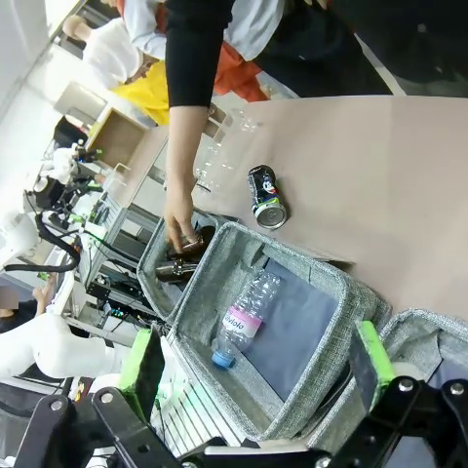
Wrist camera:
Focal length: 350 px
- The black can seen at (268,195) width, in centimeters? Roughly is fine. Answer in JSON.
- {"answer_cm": 5}
